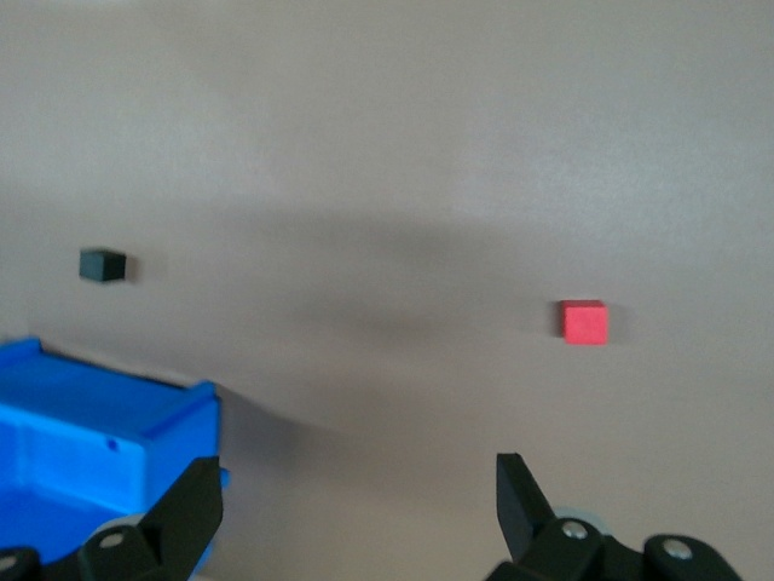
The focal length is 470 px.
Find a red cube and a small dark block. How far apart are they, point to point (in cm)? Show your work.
Red cube: at (584, 317), depth ≈ 42.2 cm
Small dark block: at (103, 265), depth ≈ 55.1 cm
Difference in the image plane ≈ 51.9 cm
Depth difference = 55.1 − 42.2 = 12.9 cm
Straight-line distance = √(difference in the image plane² + depth difference²) = √(51.9² + 12.9²) = 53.5 cm
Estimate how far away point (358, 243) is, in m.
0.500
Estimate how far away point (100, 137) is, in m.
0.559
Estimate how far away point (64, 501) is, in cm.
66.0
